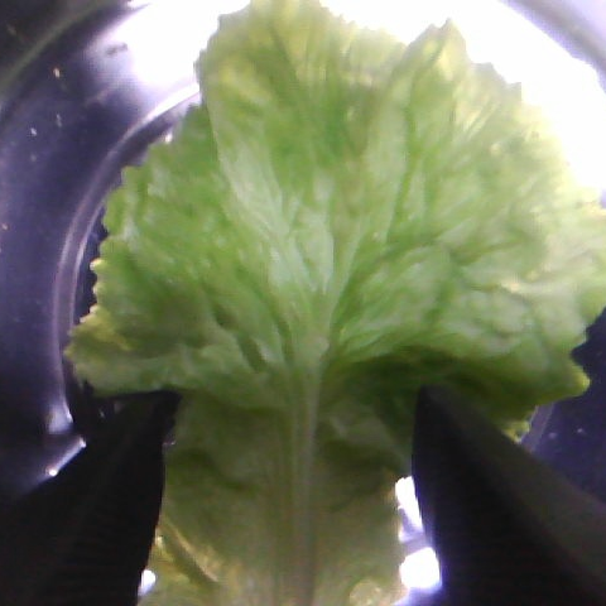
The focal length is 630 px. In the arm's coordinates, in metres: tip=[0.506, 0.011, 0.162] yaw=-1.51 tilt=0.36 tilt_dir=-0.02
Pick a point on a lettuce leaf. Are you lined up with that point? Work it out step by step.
Lettuce leaf: at (359, 227)
Where the gripper would land: (285, 430)
Error right in the picture ~ 0.013 m
Error up in the picture ~ 0.039 m
Picture right, in the arm's axes = (cos(yaw), sin(yaw)) = (cos(-1.51), sin(-1.51)) = (0.061, -0.998)
Picture up, in the arm's axes = (-sin(yaw), cos(yaw)) = (0.998, 0.061)
Move = error right * picture right + error up * picture up = 0.013 * (0.061, -0.998) + 0.039 * (0.998, 0.061) = (0.040, -0.011) m
Goal = tip + move = (0.506, 0.011) + (0.040, -0.011) = (0.546, 0.000) m
Length of the move = sqrt(0.040**2 + (-0.011)**2) = 0.041 m
Lined up (within 0.02 m)? 0.041 >= 0.02, so no
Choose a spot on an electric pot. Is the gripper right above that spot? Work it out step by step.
Electric pot: at (28, 100)
Where the gripper would land: (285, 430)
Error right in the picture ~ -0.062 m
Error up in the picture ~ 0.072 m
Picture right, in the arm's axes = (cos(yaw), sin(yaw)) = (cos(-1.51), sin(-1.51)) = (0.061, -0.998)
Picture up, in the arm's axes = (-sin(yaw), cos(yaw)) = (0.998, 0.061)
Move = error right * picture right + error up * picture up = -0.062 * (0.061, -0.998) + 0.072 * (0.998, 0.061) = (0.068, 0.066) m
Goal = tip + move = (0.506, 0.011) + (0.068, 0.066) = (0.574, 0.077) m
Length of the move = sqrt(0.068**2 + 0.066**2) = 0.095 m
Lined up (within 0.02 m)? 0.095 >= 0.02, so no
